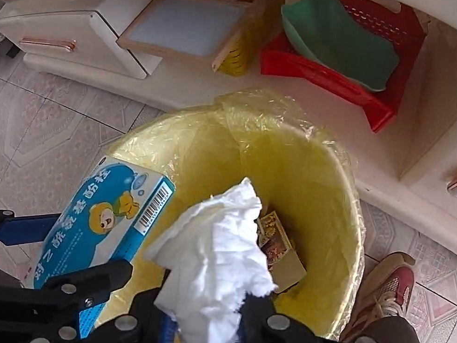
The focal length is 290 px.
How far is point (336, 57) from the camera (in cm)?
38.1
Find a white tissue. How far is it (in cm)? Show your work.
Position in the image: (214, 260)
Edges: (162, 311), (264, 256)
Apparent span = √((264 - 162)² + (311 - 256)²) = 116 px
True span ≈ 3.8 cm
Depth = focal length · true span / apparent span = 290 · 3.8 / 116 = 9.5 cm
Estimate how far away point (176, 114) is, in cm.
24.5
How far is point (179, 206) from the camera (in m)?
0.36
